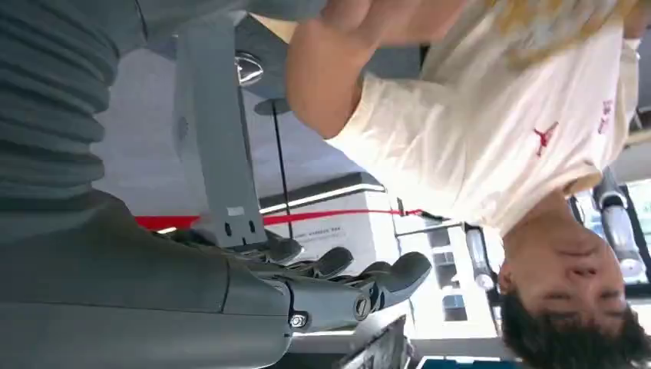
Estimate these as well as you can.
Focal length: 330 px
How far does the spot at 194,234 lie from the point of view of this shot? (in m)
1.208

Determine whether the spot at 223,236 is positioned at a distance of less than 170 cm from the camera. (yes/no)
yes

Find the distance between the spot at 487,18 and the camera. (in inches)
19.7

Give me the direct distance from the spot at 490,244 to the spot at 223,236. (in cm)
140.0

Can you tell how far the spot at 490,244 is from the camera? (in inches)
70.0

